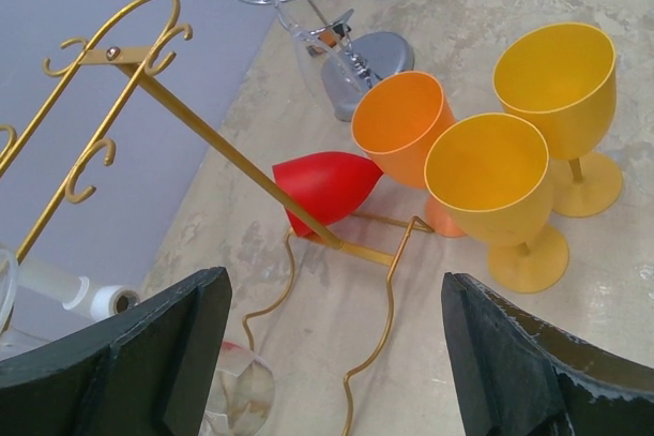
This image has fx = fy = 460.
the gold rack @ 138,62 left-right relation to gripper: left
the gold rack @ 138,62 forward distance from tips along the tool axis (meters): 0.152
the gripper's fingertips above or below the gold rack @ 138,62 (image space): below
